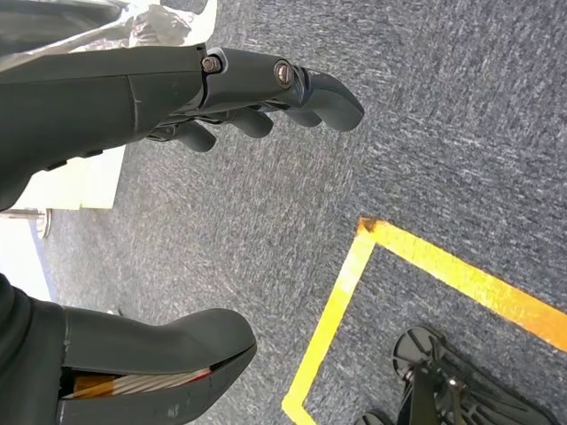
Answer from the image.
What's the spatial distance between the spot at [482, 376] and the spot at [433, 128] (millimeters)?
Somewhere around 369 mm.

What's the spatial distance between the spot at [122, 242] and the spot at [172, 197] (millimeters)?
Somewhere around 363 mm.

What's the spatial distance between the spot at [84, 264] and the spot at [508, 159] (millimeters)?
Somewhere around 1579 mm.

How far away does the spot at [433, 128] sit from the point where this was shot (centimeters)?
It's roughly 62.2 cm from the lens.

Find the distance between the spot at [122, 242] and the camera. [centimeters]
Maybe 133.9 cm.

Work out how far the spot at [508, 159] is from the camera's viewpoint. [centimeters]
54.9 cm, roughly.

